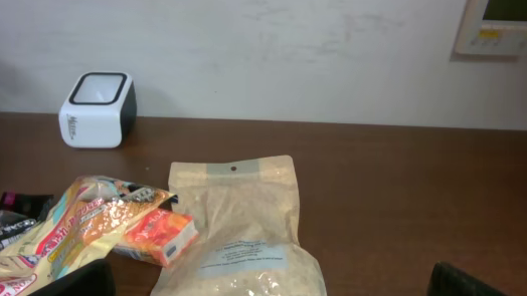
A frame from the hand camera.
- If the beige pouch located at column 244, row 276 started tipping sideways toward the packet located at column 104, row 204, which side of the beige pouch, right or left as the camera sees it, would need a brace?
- Left.
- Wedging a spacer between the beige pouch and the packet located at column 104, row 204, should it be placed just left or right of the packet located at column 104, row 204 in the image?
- Right.
